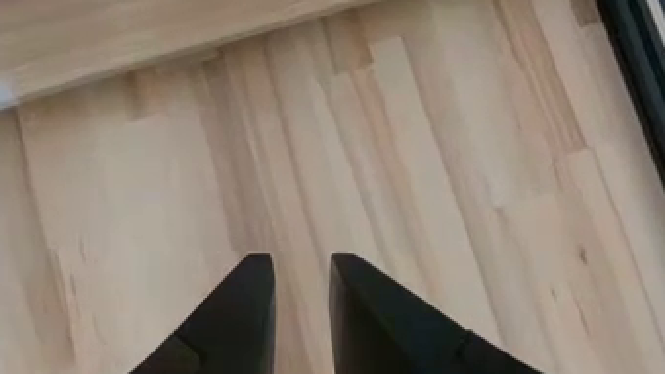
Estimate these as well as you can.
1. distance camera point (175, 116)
Roughly 15.6 in.
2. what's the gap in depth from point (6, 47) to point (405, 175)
By about 2.6 in.
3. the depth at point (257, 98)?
Close to 15.9 in.
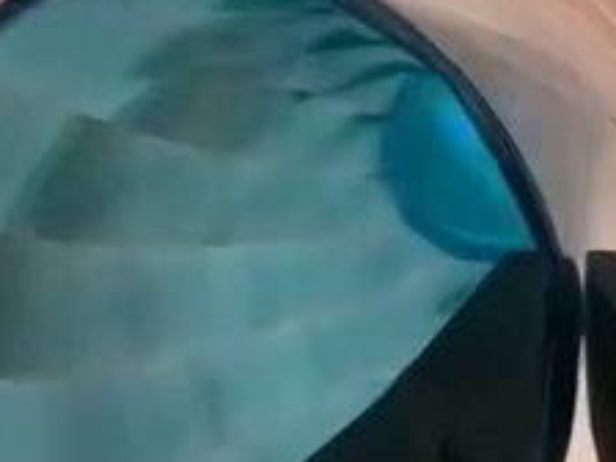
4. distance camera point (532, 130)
Roughly 10.0 in.
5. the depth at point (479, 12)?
Close to 10.1 in.
